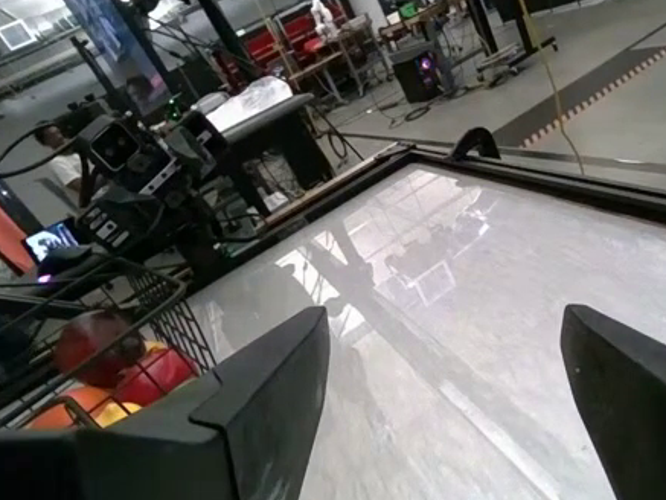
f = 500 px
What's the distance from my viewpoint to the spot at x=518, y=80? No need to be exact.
Close to 408 centimeters.
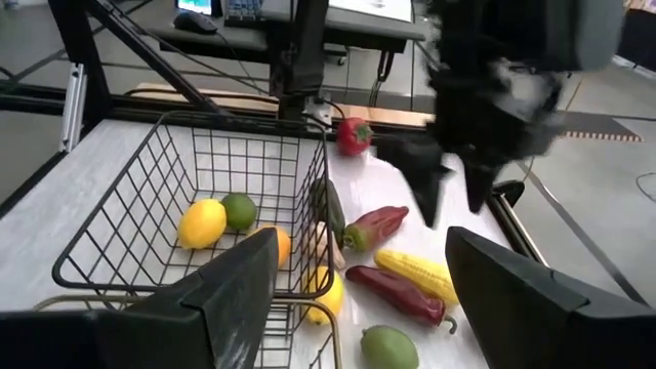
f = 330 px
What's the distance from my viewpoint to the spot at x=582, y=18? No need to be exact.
Close to 22 centimeters.
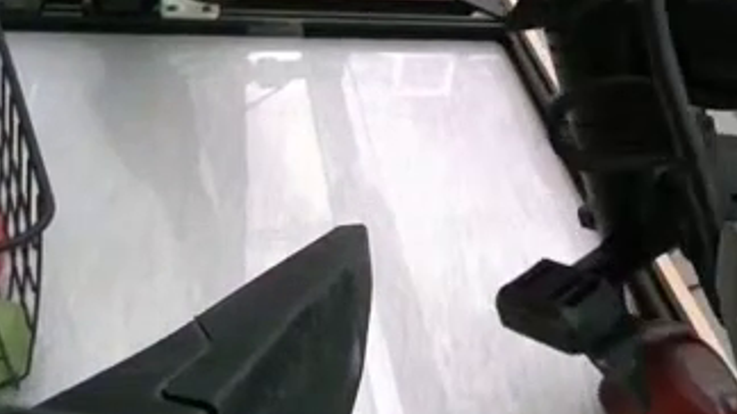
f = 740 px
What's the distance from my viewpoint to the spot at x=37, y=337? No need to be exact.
Close to 45 centimeters.
